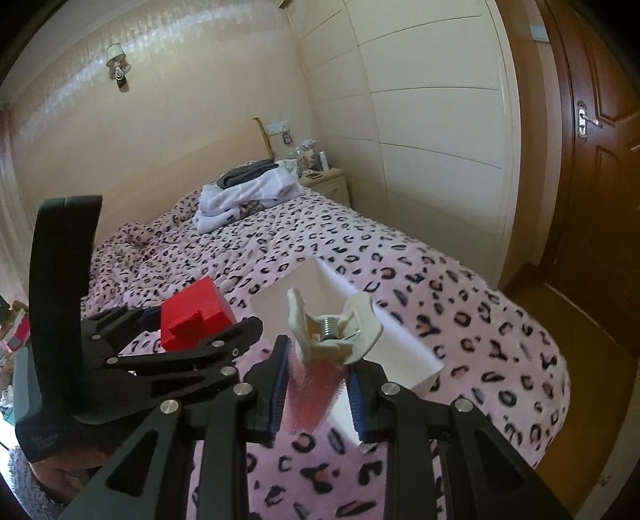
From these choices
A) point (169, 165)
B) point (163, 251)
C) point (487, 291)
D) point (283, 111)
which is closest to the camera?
point (487, 291)

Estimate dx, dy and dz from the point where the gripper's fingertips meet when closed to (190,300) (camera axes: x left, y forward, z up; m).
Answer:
(0.091, 0.032, 0.019)

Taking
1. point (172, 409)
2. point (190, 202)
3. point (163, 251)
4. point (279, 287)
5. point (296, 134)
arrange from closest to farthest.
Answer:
point (172, 409)
point (279, 287)
point (163, 251)
point (190, 202)
point (296, 134)

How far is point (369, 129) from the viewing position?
1.230m

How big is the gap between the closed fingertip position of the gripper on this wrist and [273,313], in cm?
18.1

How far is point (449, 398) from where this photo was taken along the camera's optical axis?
296 millimetres

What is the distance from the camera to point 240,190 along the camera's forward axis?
1018mm

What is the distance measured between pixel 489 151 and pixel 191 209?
58.13 inches

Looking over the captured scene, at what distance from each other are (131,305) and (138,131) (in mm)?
1504

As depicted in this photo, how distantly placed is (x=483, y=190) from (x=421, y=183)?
37.5 cm

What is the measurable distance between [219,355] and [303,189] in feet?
3.608

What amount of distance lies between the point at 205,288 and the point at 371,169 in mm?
1505

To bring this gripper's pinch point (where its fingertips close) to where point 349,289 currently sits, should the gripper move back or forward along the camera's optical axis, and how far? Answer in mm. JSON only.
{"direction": "forward", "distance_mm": 138}

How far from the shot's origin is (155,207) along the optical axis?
154.1 centimetres

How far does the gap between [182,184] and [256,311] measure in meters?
1.742

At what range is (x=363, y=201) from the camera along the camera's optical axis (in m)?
1.713

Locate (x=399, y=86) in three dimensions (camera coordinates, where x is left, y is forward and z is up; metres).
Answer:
(-0.394, 0.841, 0.882)

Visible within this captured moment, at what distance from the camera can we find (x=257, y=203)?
3.488 feet

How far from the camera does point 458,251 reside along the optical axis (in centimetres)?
105.4

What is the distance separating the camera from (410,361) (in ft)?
0.743

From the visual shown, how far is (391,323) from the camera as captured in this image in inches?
8.89

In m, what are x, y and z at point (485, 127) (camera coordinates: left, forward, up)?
(-0.613, 0.604, 0.532)

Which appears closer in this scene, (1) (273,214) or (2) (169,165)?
(1) (273,214)

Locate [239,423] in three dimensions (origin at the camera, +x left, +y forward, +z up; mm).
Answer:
(23, 62, -44)

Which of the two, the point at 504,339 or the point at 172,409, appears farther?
the point at 504,339

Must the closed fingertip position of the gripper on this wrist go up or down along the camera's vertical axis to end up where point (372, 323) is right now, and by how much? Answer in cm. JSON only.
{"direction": "up", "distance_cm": 1.8}

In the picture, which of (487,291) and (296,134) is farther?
(296,134)
